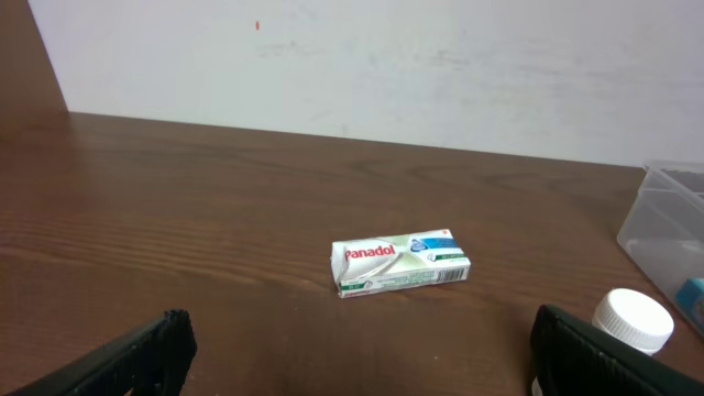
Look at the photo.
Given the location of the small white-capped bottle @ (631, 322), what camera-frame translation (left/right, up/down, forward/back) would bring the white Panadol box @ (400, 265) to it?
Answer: right 95 millimeters, down 1 millimeter, back 144 millimeters
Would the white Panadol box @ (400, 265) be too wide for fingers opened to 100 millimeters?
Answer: no
